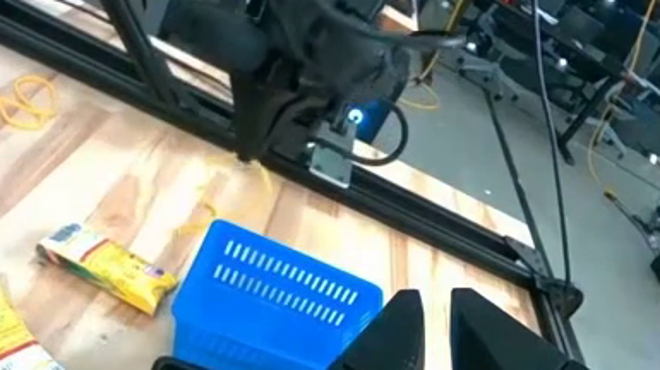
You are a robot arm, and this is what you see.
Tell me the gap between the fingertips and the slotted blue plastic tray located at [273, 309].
38.7 cm.

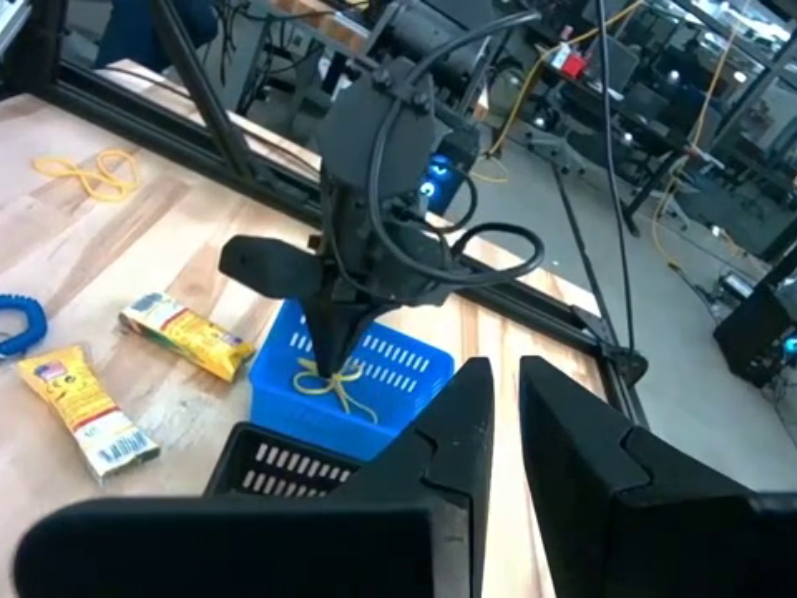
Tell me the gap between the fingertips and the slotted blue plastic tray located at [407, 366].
37.9 cm.

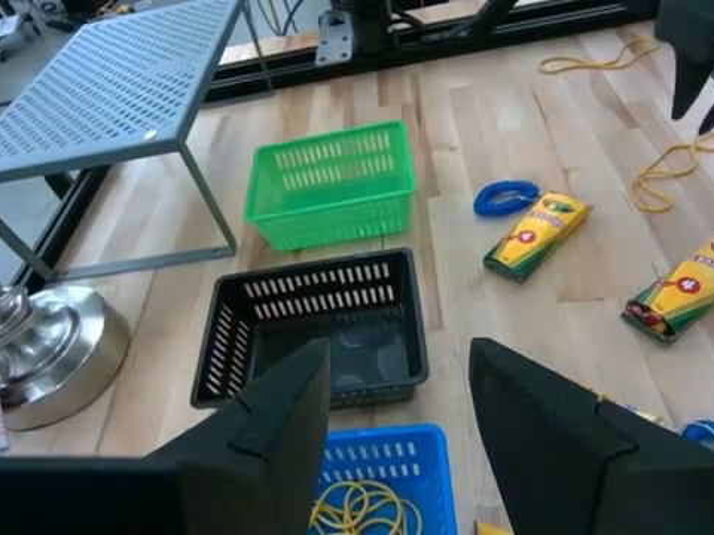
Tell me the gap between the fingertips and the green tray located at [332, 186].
41.3 cm.

